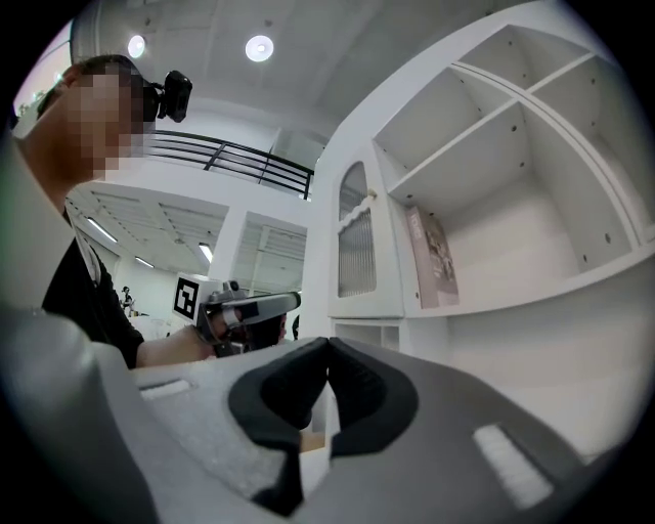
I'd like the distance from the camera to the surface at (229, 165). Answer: 192.5 cm
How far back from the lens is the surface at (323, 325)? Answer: 105.3 cm
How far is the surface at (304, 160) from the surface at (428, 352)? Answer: 444.2 cm
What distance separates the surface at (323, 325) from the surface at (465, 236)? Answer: 97.4 cm
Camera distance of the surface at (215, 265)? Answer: 131.3 cm
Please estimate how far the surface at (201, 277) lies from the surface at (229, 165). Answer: 265.6 cm
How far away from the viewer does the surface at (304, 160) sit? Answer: 360.1 cm
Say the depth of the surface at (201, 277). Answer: 18.4 cm
